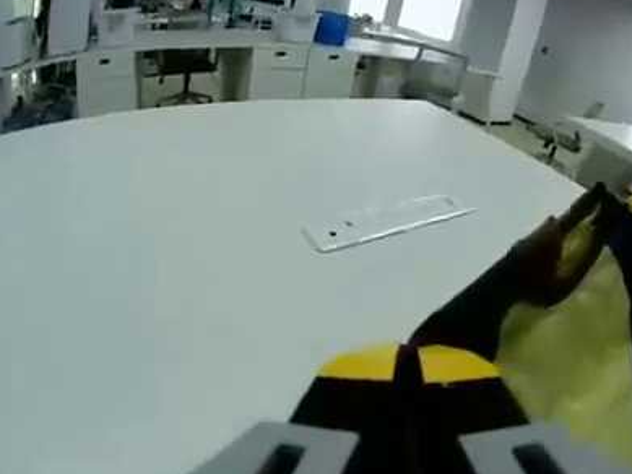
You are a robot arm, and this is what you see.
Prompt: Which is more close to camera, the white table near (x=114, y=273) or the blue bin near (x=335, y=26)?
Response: The white table.

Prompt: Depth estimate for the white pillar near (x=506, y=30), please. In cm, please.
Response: Around 316.4 cm.

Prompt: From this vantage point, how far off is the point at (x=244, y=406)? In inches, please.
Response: Around 10.0 in.

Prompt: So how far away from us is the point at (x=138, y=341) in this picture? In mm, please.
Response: Around 286 mm.

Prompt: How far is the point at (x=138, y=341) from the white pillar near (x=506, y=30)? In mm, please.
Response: Around 4595 mm.

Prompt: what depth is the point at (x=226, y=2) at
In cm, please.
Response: Around 467.0 cm.

